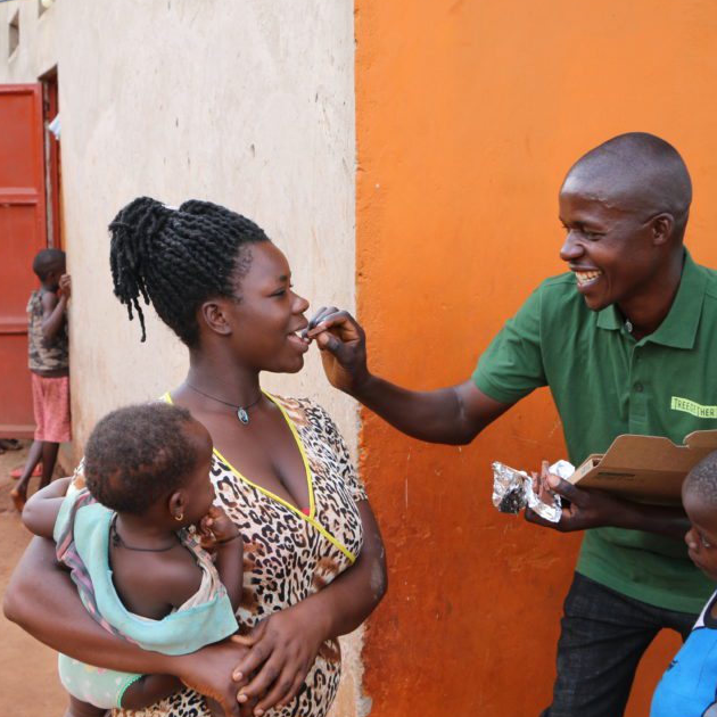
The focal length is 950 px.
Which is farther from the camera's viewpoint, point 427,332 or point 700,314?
point 427,332

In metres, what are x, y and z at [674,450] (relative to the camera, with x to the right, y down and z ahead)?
(0.66, 0.19, 2.00)

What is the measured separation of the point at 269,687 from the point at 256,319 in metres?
0.72

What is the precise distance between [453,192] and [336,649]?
4.55ft

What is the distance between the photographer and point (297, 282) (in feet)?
10.3

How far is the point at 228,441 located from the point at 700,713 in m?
1.10

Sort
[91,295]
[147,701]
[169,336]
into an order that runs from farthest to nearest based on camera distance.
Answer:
[91,295] > [169,336] > [147,701]

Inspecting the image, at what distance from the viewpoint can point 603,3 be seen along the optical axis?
2.89m

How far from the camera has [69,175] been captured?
6.77 m

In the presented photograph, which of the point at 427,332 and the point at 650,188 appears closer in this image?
the point at 650,188

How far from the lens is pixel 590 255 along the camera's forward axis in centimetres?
216

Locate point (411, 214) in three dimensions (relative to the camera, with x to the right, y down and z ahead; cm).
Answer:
(15, -42, 276)

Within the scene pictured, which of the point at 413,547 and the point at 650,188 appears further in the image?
the point at 413,547

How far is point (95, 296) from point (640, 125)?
4190 mm

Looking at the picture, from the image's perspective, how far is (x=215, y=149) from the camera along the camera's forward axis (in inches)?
151

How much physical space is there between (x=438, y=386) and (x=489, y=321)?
26 centimetres

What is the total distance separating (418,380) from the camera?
9.30ft

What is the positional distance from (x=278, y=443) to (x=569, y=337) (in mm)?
835

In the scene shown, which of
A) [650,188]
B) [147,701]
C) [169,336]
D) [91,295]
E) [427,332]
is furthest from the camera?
[91,295]

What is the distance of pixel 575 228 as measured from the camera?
7.21ft

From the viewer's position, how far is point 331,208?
9.38 ft

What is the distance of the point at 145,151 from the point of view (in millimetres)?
4927

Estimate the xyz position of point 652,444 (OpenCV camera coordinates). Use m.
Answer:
(0.61, 0.18, 1.98)
